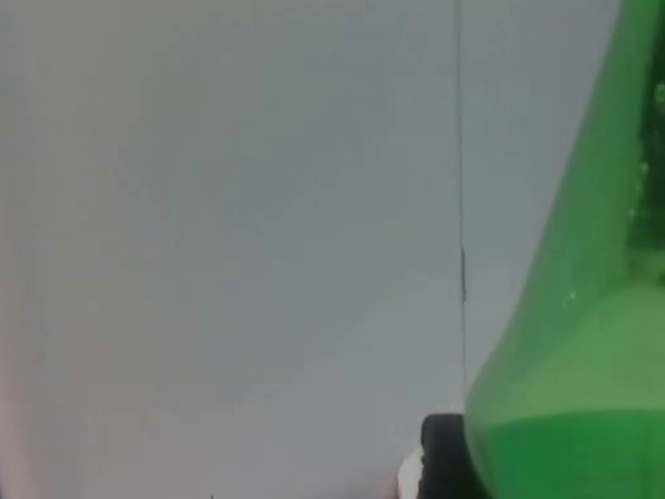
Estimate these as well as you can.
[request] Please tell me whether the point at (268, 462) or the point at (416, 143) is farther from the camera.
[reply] the point at (416, 143)
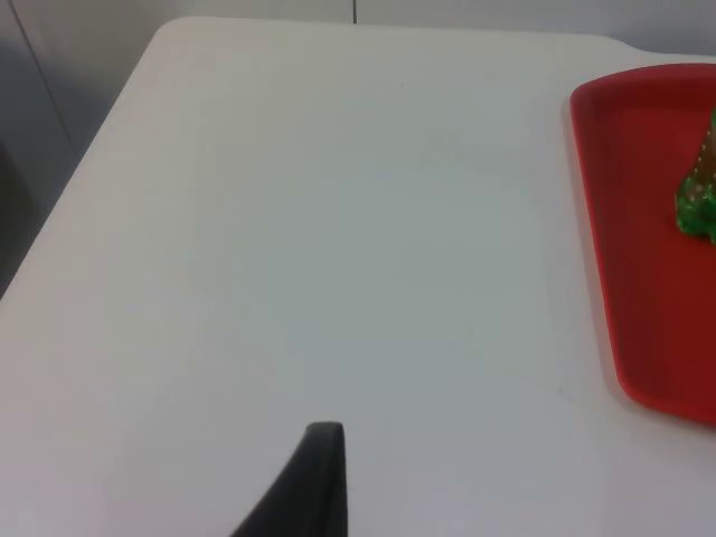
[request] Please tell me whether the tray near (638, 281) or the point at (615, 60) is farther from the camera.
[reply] the point at (615, 60)
